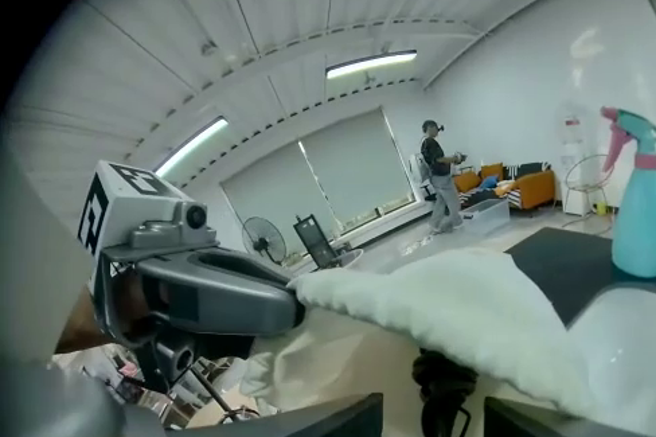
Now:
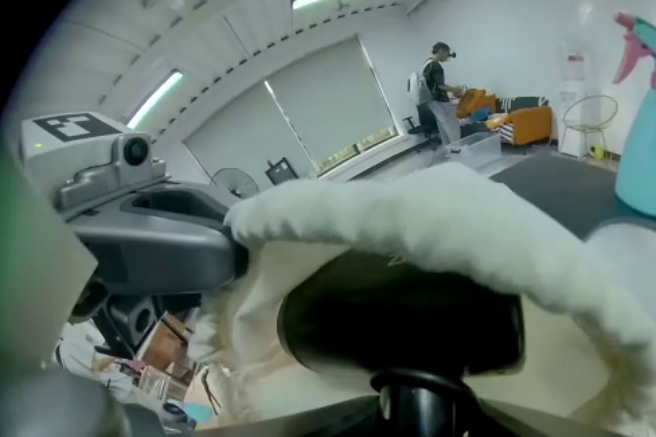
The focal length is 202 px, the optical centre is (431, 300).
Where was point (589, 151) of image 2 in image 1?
[592, 208]
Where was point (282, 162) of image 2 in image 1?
[310, 218]
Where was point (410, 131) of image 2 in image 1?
[427, 198]
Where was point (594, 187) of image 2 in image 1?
[591, 259]
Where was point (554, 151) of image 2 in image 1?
[559, 213]
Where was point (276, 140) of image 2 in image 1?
[305, 197]
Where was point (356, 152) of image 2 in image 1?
[378, 215]
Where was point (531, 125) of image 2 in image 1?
[536, 190]
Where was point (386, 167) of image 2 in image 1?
[405, 230]
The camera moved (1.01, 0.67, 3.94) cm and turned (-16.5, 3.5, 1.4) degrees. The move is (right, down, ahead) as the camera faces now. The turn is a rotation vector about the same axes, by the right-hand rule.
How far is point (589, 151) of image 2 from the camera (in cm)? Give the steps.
Match in image 1: (592, 208)
Lens distortion: too large to triangulate
Depth ≈ 164.7 cm
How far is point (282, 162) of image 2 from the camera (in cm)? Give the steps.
Match in image 1: (310, 218)
Lens distortion: too large to triangulate
Depth ≈ 222.4 cm
